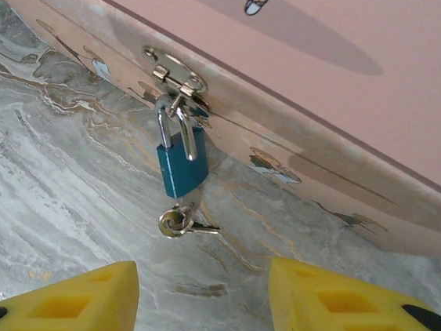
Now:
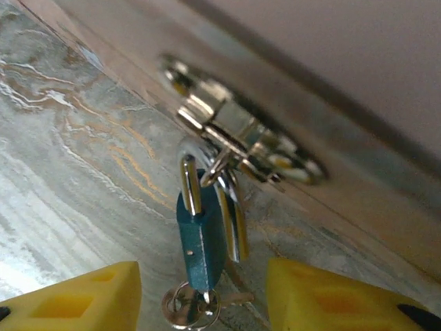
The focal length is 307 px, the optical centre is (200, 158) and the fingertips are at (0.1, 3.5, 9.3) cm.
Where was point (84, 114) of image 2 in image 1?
[103, 115]
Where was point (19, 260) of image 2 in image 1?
[59, 216]
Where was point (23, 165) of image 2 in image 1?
[61, 151]
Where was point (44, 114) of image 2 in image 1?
[75, 117]
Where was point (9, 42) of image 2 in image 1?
[49, 70]
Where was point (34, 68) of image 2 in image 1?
[67, 86]
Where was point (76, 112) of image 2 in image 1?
[97, 114]
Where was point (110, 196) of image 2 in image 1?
[122, 169]
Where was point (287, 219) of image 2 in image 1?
[243, 178]
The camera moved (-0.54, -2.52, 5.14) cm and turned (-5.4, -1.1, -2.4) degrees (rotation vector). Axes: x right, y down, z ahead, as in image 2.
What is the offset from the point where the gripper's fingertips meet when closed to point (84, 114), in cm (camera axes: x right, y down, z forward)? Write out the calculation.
Same point in image 1: (103, 115)
Lens distortion: small
With the camera's turn undone = (103, 115) rotated by (5.4, 1.1, 2.4) degrees = (110, 81)
Parallax in y = 81 - 114 = -33 px
Pixels from centre = 81 - 158 = -77 px
Depth = (focal length × move down - pixels from centre × move ahead) / parallax = (307 × (-2.52) - (-77) × 5.14) / (-33) = (-773.64 - (-395.78)) / (-33) = -377.86 / (-33) = 11.5 cm
Right of the camera = (x - centre x) × depth / focal length = (84 - 200) × 11.5 / 307 = -4.3 cm
Down from the camera = (y - centre y) × depth / focal length = (114 - 158) × 11.5 / 307 = -1.6 cm
From the fingertips = (right, down, depth) - fingertips = (-4.3, -1.6, 11.5) - (0.1, 3.5, 9.3) = (-4.4, -5.1, 2.2) cm
Between the fingers? no
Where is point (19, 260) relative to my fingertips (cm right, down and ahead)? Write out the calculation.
Same point in image 1: (59, 216)
Lens distortion: small
With the camera's turn undone = (59, 216) rotated by (5.4, 1.1, 2.4) degrees = (66, 180)
Parallax in y = 180 - 260 = -80 px
Pixels from centre = 180 - 158 = 22 px
Depth = (focal length × move down - pixels from centre × move ahead) / parallax = (307 × (-2.52) - 22 × 5.14) / (-80) = (-773.64 - 113.08) / (-80) = -886.72 / (-80) = 11.1 cm
Right of the camera = (x - centre x) × depth / focal length = (19 - 200) × 11.1 / 307 = -6.5 cm
Down from the camera = (y - centre y) × depth / focal length = (260 - 158) × 11.1 / 307 = 3.7 cm
From the fingertips = (right, down, depth) - fingertips = (-6.5, 3.7, 11.1) - (0.1, 3.5, 9.3) = (-6.6, 0.2, 1.8) cm
Between the fingers? no
